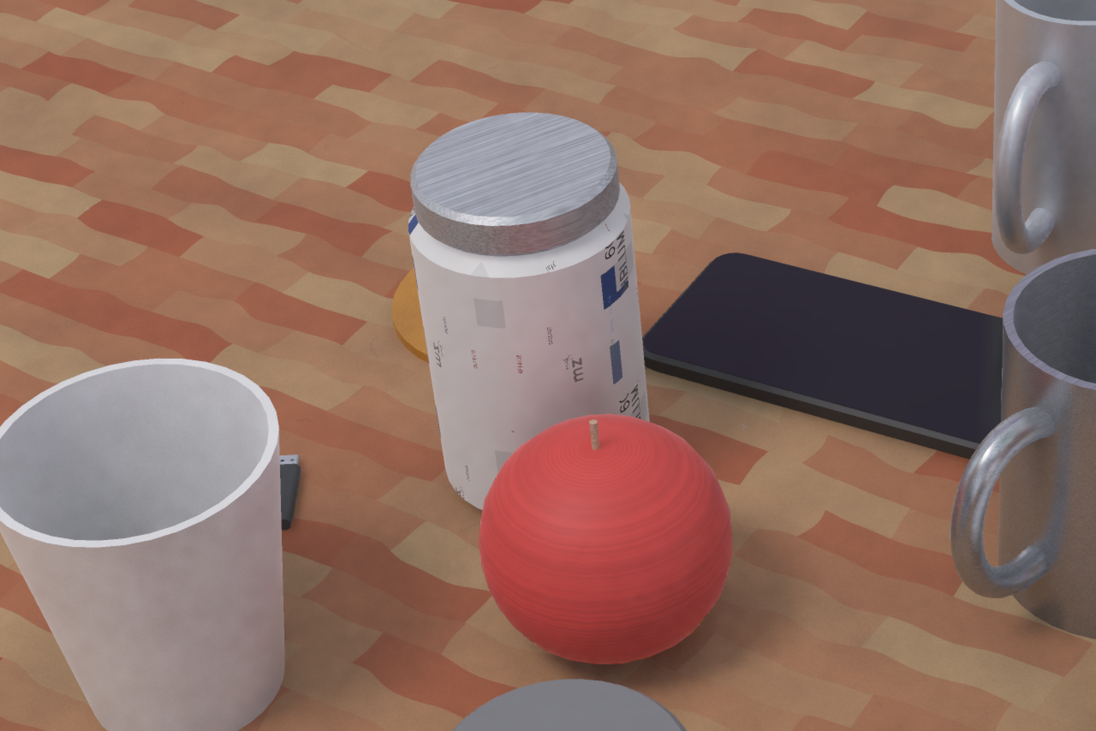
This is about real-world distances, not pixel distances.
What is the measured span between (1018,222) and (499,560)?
0.828ft

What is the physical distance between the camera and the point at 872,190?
98.4cm

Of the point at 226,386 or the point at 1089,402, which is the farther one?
the point at 226,386

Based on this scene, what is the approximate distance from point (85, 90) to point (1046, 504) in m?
0.553

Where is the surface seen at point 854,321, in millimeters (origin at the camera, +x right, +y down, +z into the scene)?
(115, -17, 898)

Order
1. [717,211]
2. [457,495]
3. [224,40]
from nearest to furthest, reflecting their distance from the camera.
1. [457,495]
2. [717,211]
3. [224,40]

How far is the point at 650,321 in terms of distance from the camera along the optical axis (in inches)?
36.42

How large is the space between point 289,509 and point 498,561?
0.126 meters

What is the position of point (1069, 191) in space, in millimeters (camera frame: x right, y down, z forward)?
(195, -65, 894)

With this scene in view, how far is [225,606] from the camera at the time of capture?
728 millimetres

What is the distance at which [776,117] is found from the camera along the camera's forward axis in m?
1.038

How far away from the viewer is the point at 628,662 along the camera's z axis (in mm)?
760

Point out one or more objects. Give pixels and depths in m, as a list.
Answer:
- jar (523, 286): 0.768 m
- mug (1040, 454): 0.734 m

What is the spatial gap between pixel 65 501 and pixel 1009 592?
30.1 centimetres

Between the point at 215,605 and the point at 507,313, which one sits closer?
the point at 215,605

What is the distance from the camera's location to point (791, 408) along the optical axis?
870 millimetres

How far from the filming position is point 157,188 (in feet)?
3.409

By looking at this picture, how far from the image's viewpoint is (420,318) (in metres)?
0.934
